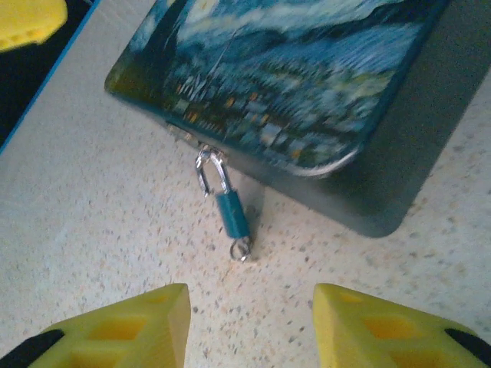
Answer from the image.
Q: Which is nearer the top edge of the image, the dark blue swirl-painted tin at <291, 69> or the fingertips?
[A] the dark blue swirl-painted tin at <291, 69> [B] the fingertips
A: A
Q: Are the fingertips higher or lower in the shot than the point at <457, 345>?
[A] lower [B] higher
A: B
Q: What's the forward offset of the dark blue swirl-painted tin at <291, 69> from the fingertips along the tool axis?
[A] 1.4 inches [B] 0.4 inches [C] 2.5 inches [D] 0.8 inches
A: A
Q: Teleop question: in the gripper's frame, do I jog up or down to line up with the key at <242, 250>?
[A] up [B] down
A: B
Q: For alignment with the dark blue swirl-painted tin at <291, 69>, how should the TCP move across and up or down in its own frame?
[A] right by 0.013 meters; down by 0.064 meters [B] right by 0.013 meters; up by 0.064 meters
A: B
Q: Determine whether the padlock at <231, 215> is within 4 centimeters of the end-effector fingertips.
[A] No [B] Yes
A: A
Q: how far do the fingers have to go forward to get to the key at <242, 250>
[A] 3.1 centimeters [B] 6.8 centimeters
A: B
